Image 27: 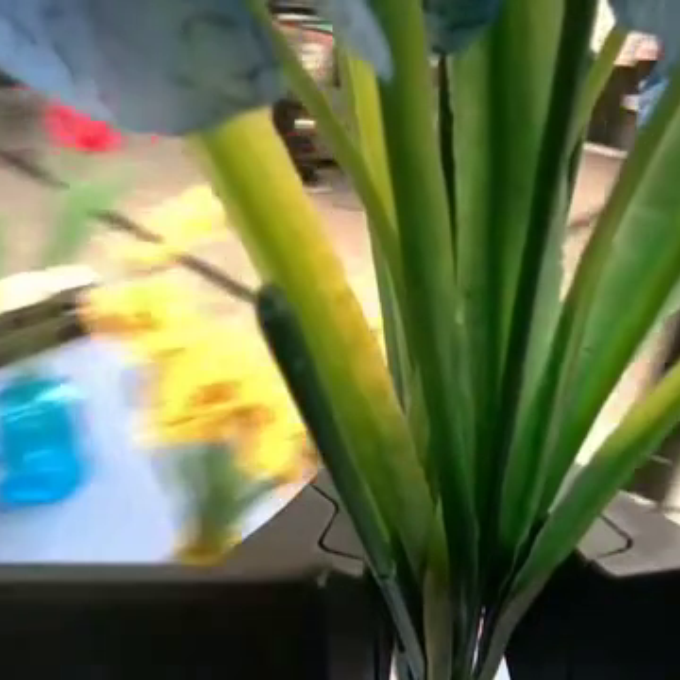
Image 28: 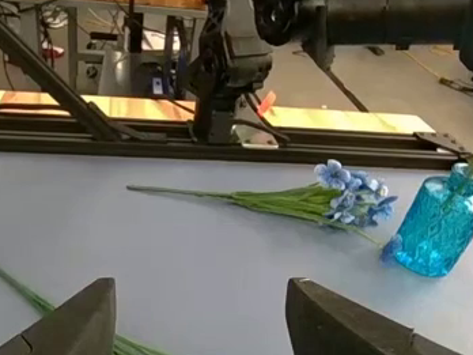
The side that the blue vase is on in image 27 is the left.
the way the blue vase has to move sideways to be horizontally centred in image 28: left.
